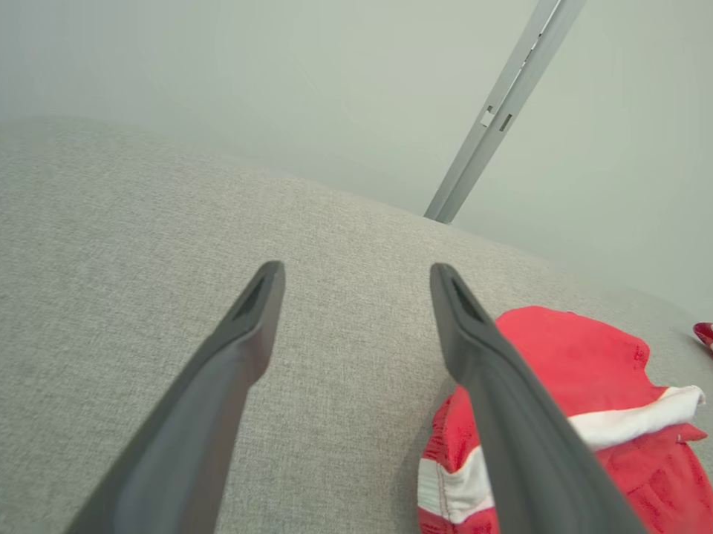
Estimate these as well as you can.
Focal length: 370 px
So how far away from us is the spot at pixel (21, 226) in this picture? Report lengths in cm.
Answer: 23.2
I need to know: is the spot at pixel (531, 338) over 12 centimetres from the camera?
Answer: Yep.
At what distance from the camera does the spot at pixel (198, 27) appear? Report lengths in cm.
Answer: 59.0
